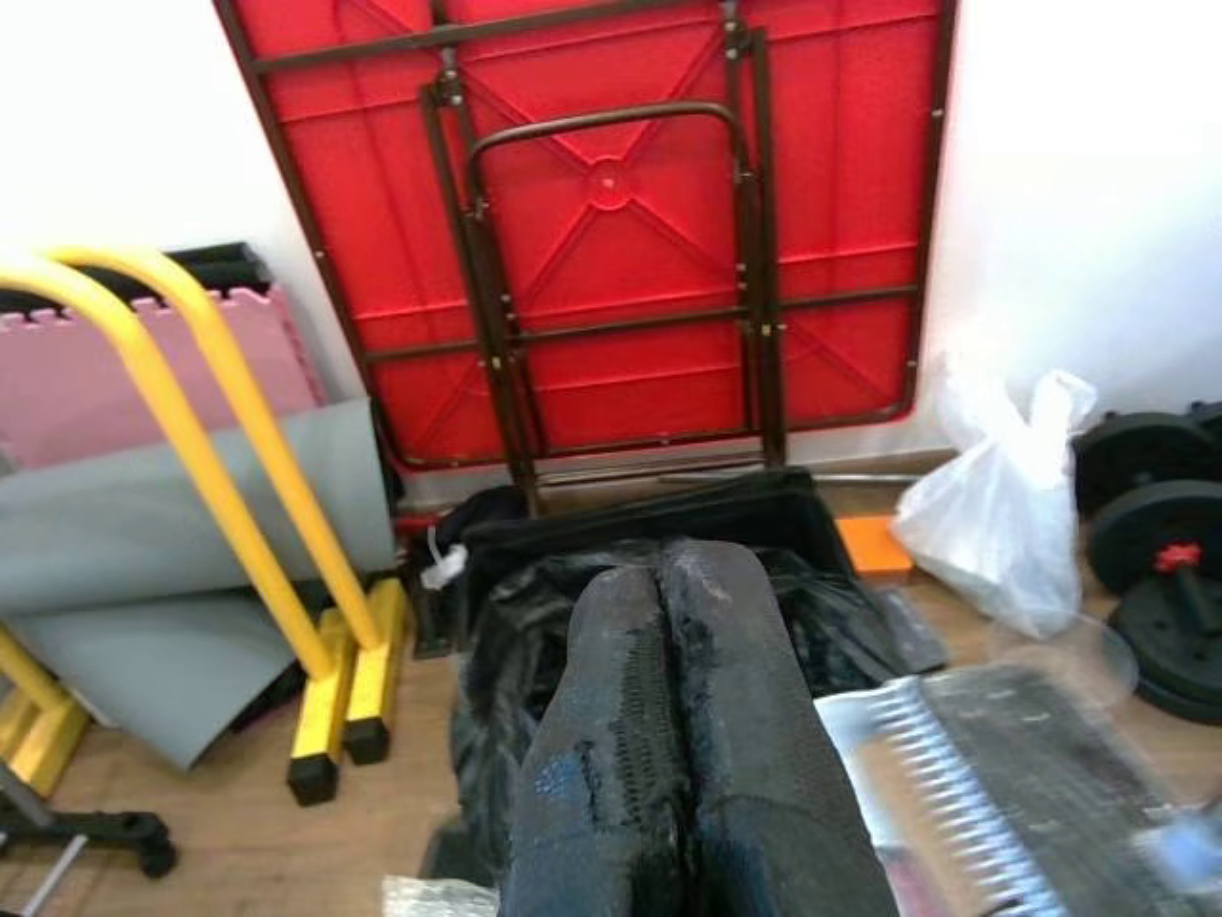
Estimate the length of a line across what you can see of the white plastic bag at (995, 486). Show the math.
Actual size ≈ 31.8 cm
Edges: (981, 609), (1006, 397)
Apparent size = sqrt((1006 - 981)^2 + (609 - 397)^2) = 213 px
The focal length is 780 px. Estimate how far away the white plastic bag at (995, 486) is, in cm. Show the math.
Distance from the camera = focal length * actual size / apparent size = 780 * 31.8 / 213 = 116.5 cm
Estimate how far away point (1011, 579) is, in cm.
112.6
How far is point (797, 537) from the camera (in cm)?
101.2
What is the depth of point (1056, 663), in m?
1.088
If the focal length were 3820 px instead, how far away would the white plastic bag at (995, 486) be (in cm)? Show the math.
Distance from the camera = focal length * actual size / apparent size = 3820 * 31.8 / 213 = 570.3 cm
